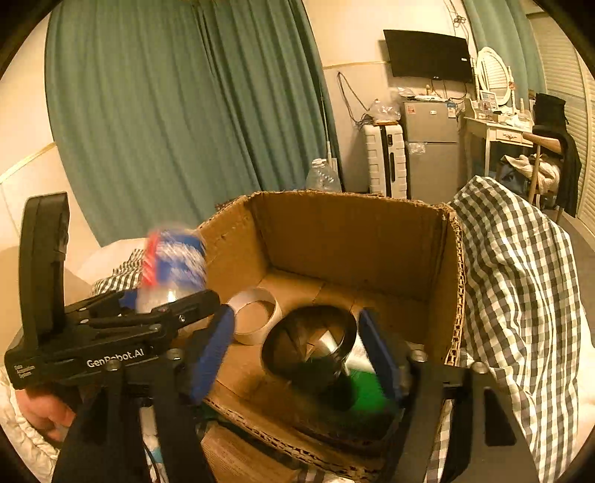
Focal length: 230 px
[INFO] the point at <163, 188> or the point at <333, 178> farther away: point at <333, 178>
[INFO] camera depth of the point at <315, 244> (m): 0.31
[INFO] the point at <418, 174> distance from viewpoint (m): 1.40
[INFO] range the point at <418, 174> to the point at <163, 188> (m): 1.69
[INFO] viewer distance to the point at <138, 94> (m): 0.88
